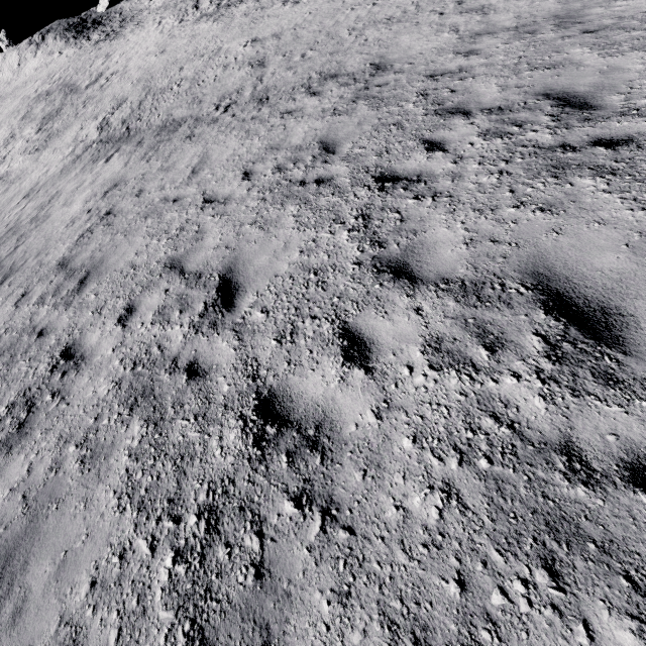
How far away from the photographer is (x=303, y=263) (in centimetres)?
455

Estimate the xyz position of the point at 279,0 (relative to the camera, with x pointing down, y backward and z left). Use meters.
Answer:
(-19.22, -19.25, 2.62)

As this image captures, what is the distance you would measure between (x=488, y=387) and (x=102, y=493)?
374cm

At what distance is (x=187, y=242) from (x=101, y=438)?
386 centimetres

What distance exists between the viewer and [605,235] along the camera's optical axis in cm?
316

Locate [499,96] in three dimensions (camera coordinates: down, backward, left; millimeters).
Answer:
(-3998, -5699, -3108)

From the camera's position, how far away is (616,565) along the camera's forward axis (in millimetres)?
1771

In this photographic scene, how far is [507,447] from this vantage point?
2.31 metres

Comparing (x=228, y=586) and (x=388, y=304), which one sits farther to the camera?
(x=388, y=304)

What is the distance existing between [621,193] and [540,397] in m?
2.65

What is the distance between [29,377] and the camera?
5062 millimetres

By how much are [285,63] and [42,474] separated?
14874 millimetres

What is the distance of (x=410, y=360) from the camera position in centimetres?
302

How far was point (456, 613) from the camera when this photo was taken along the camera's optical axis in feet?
6.06

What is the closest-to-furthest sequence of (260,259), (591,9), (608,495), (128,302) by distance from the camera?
(608,495), (260,259), (128,302), (591,9)

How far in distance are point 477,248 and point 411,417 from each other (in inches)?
83.4

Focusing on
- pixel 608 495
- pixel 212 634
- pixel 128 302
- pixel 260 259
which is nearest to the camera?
pixel 608 495

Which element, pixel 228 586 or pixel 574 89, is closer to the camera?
pixel 228 586

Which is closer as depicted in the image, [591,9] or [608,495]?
[608,495]

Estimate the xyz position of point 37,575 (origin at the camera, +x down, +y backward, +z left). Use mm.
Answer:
(2206, -2818, 2488)

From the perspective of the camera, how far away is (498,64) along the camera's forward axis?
6.55 meters

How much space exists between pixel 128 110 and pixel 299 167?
17.2 metres

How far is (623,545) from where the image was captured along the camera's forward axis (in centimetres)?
181
